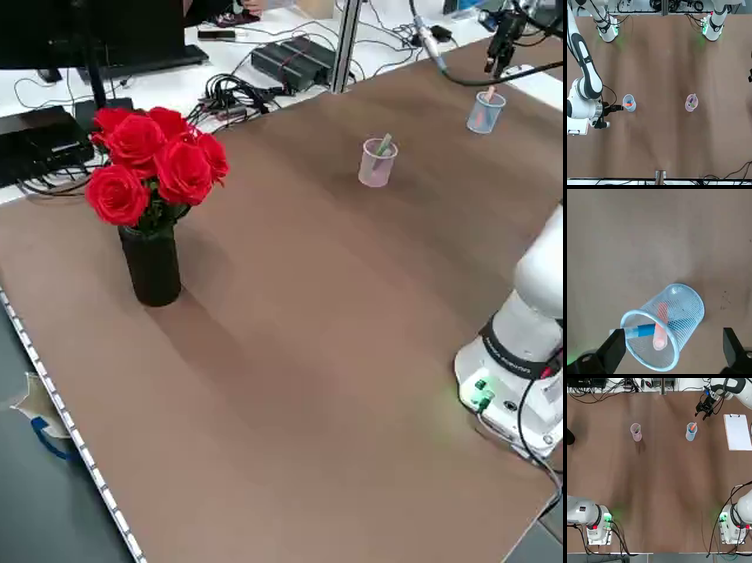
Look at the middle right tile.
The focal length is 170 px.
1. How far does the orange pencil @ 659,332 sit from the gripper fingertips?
approx. 5 centimetres
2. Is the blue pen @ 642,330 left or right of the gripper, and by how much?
left by 5 centimetres
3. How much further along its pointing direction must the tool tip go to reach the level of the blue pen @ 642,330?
approx. 7 centimetres
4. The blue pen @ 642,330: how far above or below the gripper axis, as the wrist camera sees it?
down by 4 centimetres
